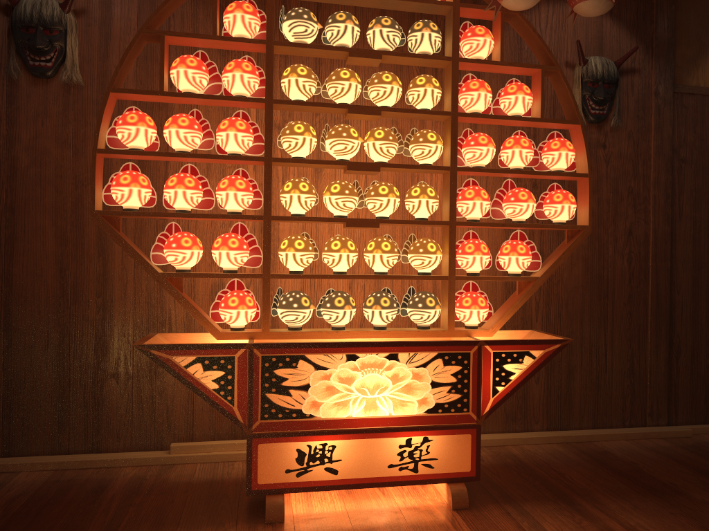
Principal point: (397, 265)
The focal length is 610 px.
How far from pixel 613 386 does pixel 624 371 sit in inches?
4.0

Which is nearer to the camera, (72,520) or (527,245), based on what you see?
(72,520)

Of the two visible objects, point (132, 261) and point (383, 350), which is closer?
point (383, 350)

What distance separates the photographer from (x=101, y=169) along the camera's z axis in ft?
7.38

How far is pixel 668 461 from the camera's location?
2.87 m

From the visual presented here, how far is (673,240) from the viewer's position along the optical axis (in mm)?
3390

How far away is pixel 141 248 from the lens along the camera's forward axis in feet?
9.18

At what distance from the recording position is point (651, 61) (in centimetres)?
335

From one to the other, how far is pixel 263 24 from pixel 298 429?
1.56m

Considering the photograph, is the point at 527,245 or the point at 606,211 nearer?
the point at 527,245

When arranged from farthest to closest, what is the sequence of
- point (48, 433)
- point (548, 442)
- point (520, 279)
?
point (548, 442)
point (48, 433)
point (520, 279)

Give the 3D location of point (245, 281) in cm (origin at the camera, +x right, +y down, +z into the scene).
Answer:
(-72, 7, 290)

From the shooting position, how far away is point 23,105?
2691mm

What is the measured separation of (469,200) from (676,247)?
1.57m

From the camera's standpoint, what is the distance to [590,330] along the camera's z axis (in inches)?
129

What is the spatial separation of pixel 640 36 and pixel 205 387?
287 cm

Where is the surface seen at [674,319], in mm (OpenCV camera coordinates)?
(1539, 298, 3396)

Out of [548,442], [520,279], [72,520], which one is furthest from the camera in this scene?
[548,442]

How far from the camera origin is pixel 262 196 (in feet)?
7.87

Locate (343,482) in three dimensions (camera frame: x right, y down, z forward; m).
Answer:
(-0.20, 0.80, 2.25)

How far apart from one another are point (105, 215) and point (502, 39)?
5.51 feet

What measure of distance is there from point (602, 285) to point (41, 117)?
2849 mm

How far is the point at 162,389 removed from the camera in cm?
283
